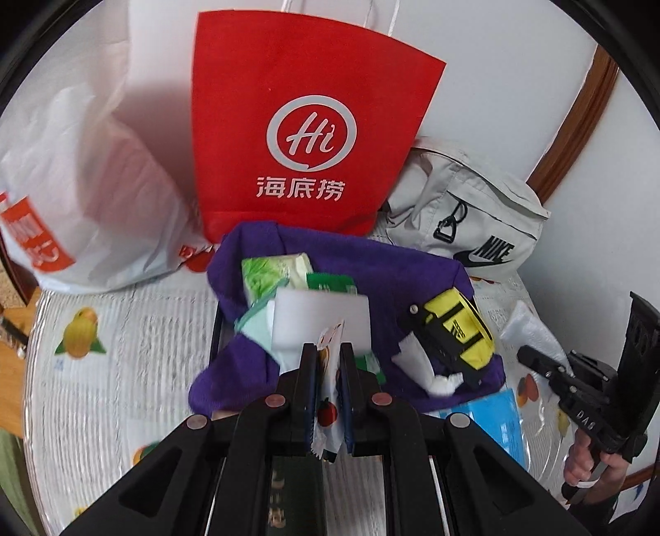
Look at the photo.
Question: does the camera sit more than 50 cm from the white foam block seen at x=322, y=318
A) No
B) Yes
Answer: A

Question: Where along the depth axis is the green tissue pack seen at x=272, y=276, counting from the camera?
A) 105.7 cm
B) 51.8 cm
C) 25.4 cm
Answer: C

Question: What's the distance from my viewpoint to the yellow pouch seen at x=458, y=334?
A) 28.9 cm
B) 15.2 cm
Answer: A

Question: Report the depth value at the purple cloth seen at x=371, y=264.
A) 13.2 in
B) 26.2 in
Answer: A

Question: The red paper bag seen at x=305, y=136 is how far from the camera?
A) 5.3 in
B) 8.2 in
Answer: B

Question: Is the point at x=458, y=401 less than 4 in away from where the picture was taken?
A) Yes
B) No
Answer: B

